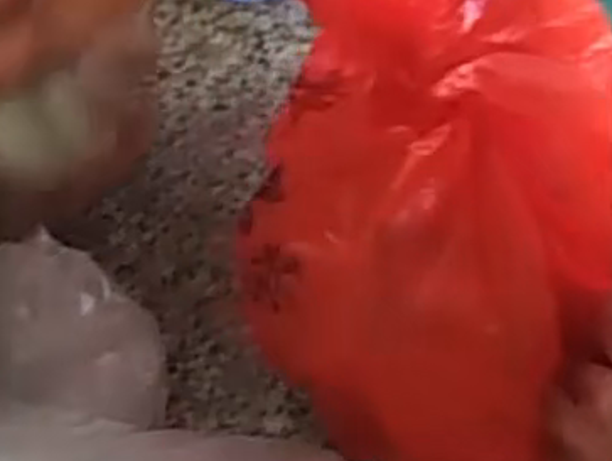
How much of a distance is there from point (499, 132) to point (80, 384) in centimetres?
24.1

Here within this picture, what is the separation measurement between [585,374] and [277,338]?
5.16 inches

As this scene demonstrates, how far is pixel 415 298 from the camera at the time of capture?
1.339 ft

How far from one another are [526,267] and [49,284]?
0.240 meters

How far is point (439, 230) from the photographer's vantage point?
41.0 cm

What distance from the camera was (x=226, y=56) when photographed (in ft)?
2.133

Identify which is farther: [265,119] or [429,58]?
[265,119]

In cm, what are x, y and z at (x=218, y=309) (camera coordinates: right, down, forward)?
(-4.7, 4.2, 59.5)

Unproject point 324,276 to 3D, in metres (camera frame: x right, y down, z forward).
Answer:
(0.007, 0.017, 0.417)

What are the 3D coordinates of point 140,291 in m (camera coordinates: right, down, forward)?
(-0.089, 0.033, 0.602)

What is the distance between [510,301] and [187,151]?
0.850ft

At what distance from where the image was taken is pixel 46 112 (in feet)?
1.380

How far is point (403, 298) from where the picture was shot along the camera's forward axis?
408mm

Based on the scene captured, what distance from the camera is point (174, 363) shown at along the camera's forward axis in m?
0.587

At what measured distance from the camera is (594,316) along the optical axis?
459mm

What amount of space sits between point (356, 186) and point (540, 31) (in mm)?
104

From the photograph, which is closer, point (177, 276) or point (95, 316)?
point (95, 316)

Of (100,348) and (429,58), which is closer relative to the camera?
(429,58)

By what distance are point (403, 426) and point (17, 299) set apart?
0.693 feet

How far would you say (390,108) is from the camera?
422 mm

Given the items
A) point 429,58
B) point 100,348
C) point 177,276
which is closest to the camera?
point 429,58

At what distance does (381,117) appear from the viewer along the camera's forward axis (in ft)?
1.383

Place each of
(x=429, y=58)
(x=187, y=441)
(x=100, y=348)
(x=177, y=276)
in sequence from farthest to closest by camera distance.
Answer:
(x=177, y=276) → (x=100, y=348) → (x=429, y=58) → (x=187, y=441)
